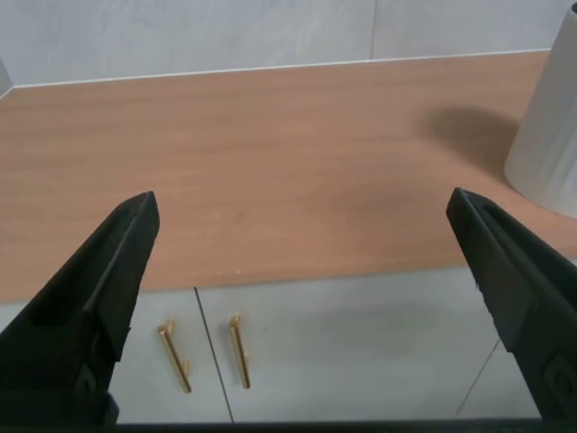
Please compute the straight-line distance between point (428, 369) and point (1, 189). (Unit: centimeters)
around 69.8 centimetres
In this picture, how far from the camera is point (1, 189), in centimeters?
around 53.6 centimetres
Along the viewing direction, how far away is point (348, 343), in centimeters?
around 52.8 centimetres
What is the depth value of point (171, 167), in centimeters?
around 56.6 centimetres
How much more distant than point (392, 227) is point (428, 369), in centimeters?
around 17.7 centimetres
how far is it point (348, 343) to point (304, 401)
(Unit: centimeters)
around 20.4 centimetres
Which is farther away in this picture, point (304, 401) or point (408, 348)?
point (304, 401)
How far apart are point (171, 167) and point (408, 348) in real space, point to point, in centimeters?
around 42.9 centimetres
